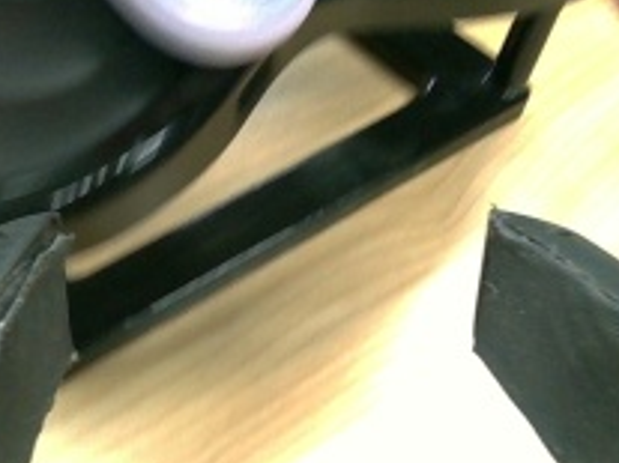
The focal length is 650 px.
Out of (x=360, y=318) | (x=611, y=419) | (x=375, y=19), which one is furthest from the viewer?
(x=360, y=318)

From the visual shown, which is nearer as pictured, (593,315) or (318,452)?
(593,315)

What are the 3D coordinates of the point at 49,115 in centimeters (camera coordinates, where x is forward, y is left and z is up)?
(14.8, 6.2, 2.8)

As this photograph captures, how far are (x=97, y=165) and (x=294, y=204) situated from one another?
0.127 meters

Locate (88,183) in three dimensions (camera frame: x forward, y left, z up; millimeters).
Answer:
(143, 51, 11)

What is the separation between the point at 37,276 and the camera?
0.272 ft

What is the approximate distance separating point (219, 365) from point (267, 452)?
3.4cm

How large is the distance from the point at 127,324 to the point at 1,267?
0.499 feet

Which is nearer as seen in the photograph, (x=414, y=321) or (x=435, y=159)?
(x=414, y=321)

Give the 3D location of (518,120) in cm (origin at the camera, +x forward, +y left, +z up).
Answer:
(31.9, -9.5, 5.2)

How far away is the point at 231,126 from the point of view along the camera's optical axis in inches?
6.58

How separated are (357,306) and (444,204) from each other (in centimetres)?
6.4

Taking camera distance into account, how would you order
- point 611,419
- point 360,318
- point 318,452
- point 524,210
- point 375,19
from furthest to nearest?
point 524,210
point 360,318
point 318,452
point 375,19
point 611,419

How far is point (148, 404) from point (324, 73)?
185 mm

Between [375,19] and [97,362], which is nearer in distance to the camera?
[375,19]

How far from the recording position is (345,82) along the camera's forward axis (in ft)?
1.061

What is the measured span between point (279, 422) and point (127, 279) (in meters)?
0.075

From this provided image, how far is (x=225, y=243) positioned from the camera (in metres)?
0.251

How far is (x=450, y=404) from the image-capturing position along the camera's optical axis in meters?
0.234

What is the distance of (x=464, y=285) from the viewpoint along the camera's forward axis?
0.263 m

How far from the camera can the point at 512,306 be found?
0.098 m

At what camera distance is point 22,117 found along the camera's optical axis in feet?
0.479

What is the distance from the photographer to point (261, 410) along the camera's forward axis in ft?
0.736
